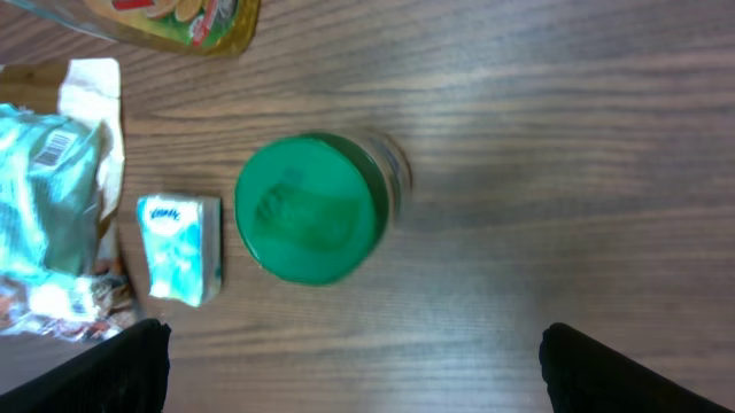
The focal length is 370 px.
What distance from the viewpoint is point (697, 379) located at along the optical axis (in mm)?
203

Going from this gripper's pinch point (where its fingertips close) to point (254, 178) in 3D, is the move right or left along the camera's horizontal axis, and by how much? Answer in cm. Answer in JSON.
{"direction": "left", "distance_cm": 4.7}

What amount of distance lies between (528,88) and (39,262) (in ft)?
1.092

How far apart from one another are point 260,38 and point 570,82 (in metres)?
0.181

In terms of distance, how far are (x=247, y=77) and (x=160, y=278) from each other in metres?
0.152

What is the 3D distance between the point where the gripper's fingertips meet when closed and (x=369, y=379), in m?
0.193

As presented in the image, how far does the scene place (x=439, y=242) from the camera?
228 mm

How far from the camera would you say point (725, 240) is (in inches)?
7.31

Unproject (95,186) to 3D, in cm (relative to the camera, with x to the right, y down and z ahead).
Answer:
(-20.3, -1.4, 27.8)

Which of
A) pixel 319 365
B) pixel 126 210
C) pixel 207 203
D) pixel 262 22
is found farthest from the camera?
pixel 126 210

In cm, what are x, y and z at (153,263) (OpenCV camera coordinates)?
(-14.8, 4.1, 26.0)

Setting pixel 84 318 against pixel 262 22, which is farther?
pixel 84 318

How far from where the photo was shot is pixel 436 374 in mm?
249

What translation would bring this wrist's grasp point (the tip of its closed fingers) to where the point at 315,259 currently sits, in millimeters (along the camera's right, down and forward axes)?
(-21, -11, 67)

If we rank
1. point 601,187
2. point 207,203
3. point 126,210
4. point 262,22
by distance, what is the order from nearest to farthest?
point 601,187
point 262,22
point 207,203
point 126,210

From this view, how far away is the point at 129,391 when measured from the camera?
0.080 m

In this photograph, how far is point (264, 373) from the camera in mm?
292

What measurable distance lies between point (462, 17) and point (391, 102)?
0.190 ft

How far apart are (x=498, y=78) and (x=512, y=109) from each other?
0.060ft

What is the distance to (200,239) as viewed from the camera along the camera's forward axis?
248 millimetres

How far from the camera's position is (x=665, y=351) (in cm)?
20.5

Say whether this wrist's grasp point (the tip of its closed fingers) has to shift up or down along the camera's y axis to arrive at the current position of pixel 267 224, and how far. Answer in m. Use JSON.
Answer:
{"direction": "up", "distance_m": 0.026}

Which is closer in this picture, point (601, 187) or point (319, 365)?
point (601, 187)

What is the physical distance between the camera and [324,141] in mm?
150

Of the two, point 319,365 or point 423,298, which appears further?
point 319,365

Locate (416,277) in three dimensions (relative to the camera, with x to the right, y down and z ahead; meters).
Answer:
(0.033, 0.046, 0.237)

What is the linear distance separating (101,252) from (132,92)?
0.419ft
